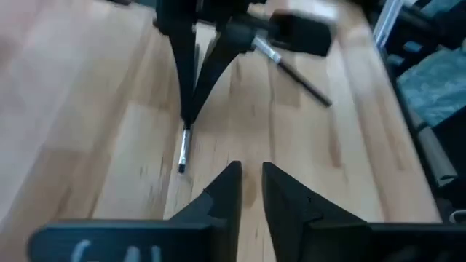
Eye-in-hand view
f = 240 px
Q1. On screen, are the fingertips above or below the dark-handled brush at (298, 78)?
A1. The fingertips appear below the dark-handled brush at (298, 78) in the picture.

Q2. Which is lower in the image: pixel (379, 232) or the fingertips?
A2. In the image, pixel (379, 232) appears lower than the fingertips.

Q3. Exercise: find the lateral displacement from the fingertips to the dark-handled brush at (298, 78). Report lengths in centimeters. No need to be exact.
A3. Looks like 7 centimeters to the right.

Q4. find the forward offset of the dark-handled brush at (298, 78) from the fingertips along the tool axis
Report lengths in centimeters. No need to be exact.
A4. Estimated 20 centimeters.

